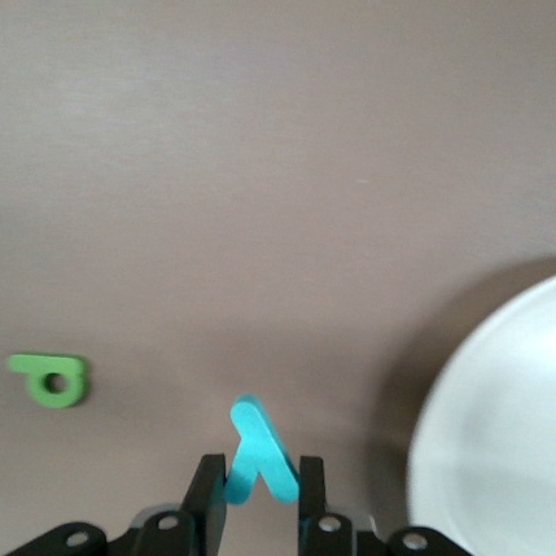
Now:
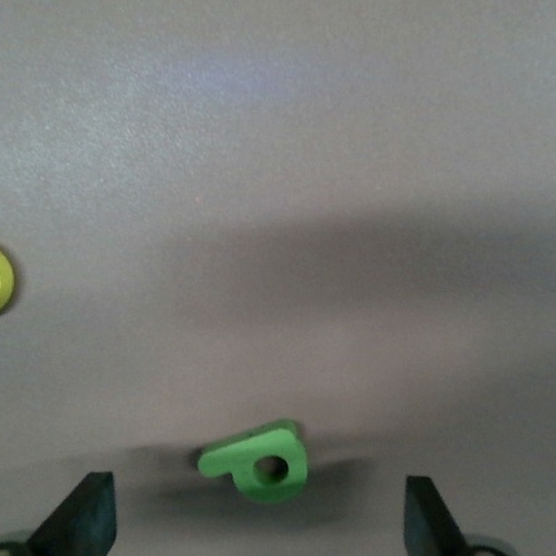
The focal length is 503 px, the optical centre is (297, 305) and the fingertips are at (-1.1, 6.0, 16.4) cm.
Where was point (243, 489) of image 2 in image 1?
[31, 387]
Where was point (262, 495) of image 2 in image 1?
[42, 397]
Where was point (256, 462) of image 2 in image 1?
[46, 374]
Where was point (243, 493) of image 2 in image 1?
[30, 390]
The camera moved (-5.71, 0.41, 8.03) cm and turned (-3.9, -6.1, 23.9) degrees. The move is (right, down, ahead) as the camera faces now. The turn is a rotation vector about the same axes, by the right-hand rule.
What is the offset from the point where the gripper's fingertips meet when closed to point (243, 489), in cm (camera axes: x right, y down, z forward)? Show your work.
In image 1: (31, 387)
Lens distortion: small
Without the rotation = (31, 387) rotated by (3.9, 6.1, -23.9) degrees = (143, 434)
Disparity in x = 143 − 243 = -100 px
Pixels from centre = 143 − 297 = -154 px
Depth = (focal length × move right − pixels from centre × move ahead) ÷ disparity = (503 × (-5.71) − (-154) × 8.03) ÷ (-100) = (-2872.13 − (-1236.62)) ÷ (-100) = -1635.51 ÷ (-100) = 16.4 cm
Right of the camera = (x − centre x) × depth ÷ focal length = (243 − 297) × 16.4 ÷ 503 = -1.8 cm
Down from the camera = (y − centre y) × depth ÷ focal length = (489 − 305) × 16.4 ÷ 503 = 6.0 cm
Offset = (right, down, depth) − fingertips = (-1.8, 6.0, 16.4) − (-1.1, 6.0, 16.4) = (-0.7, 0.0, 0.0) cm
If I closed now, would that point be between the fingertips? yes
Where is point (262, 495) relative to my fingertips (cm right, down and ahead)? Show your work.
In image 1: (42, 397)
Lens distortion: small
Without the rotation = (42, 397) rotated by (3.9, 6.1, -23.9) degrees = (156, 439)
Disparity in x = 156 − 262 = -106 px
Pixels from centre = 156 − 297 = -141 px
Depth = (focal length × move right − pixels from centre × move ahead) ÷ disparity = (503 × (-5.71) − (-141) × 8.03) ÷ (-106) = (-2872.13 − (-1132.23)) ÷ (-106) = -1739.9 ÷ (-106) = 16.4 cm
Right of the camera = (x − centre x) × depth ÷ focal length = (262 − 297) × 16.4 ÷ 503 = -1.1 cm
Down from the camera = (y − centre y) × depth ÷ focal length = (495 − 305) × 16.4 ÷ 503 = 6.2 cm
Offset = (right, down, depth) − fingertips = (-1.1, 6.2, 16.4) − (-1.1, 6.0, 16.4) = (0.0, 0.2, 0.0) cm
If I closed now, would that point be between the fingertips? yes
